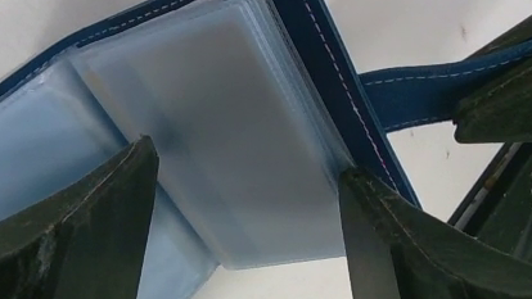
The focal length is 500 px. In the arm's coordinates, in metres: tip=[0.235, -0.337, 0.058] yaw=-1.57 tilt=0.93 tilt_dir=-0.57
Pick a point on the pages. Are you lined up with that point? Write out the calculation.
Pages: at (229, 109)
Where the gripper would land, going straight down: (249, 178)
Gap right in the image ~ -0.009 m
Gap up in the image ~ 0.021 m
Image right, in the arm's axes = (cos(yaw), sin(yaw)) = (cos(-1.57), sin(-1.57)) = (0.001, -1.000)
Image up, in the arm's axes = (-sin(yaw), cos(yaw)) = (1.000, 0.001)
Move = gap right * image right + gap up * image up = -0.009 * (0.001, -1.000) + 0.021 * (1.000, 0.001) = (0.021, 0.009) m
New position = tip + move = (0.235, -0.337) + (0.021, 0.009) = (0.256, -0.328) m
Distance to move = sqrt(0.021**2 + 0.009**2) = 0.023 m
Lined up (within 0.02 m)? 0.023 >= 0.02, so no
